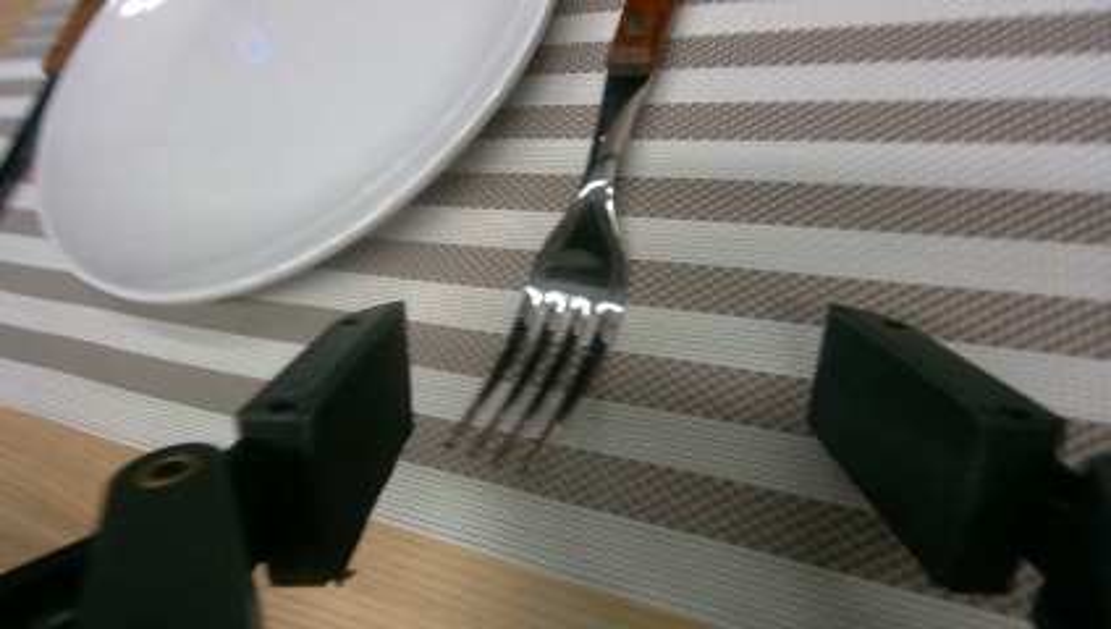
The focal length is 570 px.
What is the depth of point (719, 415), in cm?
11.7
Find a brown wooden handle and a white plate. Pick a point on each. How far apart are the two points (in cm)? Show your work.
Brown wooden handle: pixel (638, 45), depth ~ 15.1 cm
White plate: pixel (255, 121), depth ~ 19.4 cm
Offset across the image ~ 12.5 cm
Depth offset = 19.4 - 15.1 = 4.3 cm
Straight-line distance = sqrt(offset across the image**2 + depth offset**2) = sqrt(12.5**2 + 4.3**2) = 13.2 cm
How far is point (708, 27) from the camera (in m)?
0.154
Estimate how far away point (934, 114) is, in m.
0.125
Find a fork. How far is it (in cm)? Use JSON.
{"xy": [572, 300], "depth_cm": 13.6}
